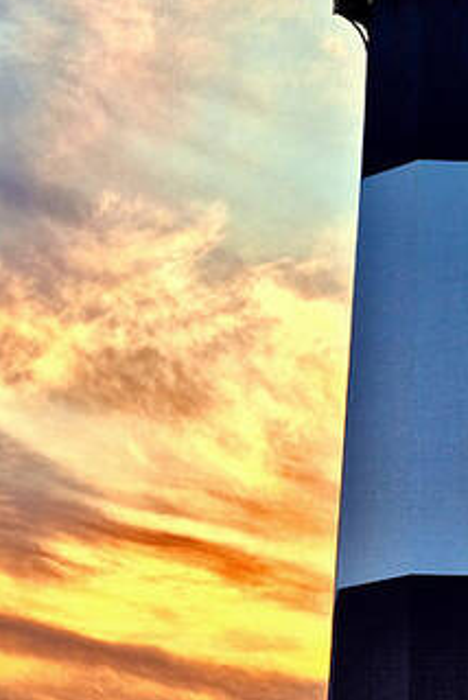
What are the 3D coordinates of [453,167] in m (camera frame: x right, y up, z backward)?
(4.66, 3.86, -49.65)

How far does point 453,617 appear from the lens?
4639 centimetres

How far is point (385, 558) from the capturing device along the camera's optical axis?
47.4m

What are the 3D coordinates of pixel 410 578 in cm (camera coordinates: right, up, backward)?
(354, -459, -4679)

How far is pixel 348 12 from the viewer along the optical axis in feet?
176

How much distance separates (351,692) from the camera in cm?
4735

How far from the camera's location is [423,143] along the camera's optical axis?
4979 centimetres

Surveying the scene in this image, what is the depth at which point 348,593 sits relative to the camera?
4811 cm

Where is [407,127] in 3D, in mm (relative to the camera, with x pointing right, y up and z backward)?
(3716, 4733, -50156)

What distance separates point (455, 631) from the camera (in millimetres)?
46312

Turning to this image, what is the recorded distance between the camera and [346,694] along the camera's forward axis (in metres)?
47.5

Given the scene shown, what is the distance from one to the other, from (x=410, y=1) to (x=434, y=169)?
164 inches

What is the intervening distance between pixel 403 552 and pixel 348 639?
2.23 meters

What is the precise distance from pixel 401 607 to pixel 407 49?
40.5ft

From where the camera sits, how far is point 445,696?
4600cm
